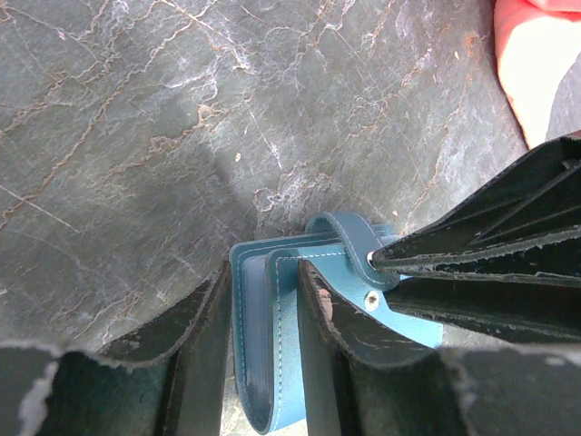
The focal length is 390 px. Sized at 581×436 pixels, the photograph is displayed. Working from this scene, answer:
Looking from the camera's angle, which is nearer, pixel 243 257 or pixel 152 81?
pixel 152 81

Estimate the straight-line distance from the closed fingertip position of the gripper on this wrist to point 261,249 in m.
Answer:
0.013

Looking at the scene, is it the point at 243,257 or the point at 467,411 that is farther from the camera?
the point at 243,257

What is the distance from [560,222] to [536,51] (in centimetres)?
23.4

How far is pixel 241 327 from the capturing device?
160 mm

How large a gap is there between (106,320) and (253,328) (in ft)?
0.181

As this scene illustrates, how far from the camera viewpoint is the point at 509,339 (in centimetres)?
12.8

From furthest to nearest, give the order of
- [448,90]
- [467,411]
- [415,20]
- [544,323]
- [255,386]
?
[448,90] > [415,20] > [255,386] > [544,323] > [467,411]

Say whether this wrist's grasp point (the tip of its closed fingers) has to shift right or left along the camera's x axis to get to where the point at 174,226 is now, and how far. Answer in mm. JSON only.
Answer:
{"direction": "left", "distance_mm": 33}

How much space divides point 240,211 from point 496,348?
136 mm

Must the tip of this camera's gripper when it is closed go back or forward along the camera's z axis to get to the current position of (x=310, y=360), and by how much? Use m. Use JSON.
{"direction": "back", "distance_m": 0.053}

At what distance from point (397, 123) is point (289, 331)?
141 mm

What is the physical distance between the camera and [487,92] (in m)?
0.296

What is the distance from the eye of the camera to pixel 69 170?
122 mm

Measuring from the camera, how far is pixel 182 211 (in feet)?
0.484

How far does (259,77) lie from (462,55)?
175mm

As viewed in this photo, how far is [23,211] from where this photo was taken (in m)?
0.114

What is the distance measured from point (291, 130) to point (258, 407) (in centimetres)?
11.9

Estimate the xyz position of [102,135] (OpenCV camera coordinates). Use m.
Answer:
(-0.063, -0.028, 0.128)

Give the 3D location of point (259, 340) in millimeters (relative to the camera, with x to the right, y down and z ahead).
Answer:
(-13, 48, 154)

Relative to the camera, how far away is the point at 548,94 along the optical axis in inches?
13.95

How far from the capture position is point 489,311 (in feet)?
0.432

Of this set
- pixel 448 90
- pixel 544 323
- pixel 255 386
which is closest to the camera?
pixel 544 323

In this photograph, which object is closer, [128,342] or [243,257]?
[128,342]

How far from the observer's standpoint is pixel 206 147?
153 millimetres

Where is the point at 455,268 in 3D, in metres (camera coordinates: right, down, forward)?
(0.054, 0.016, 0.131)

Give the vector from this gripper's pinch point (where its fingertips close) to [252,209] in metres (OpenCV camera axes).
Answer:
(-0.006, -0.023, 0.019)
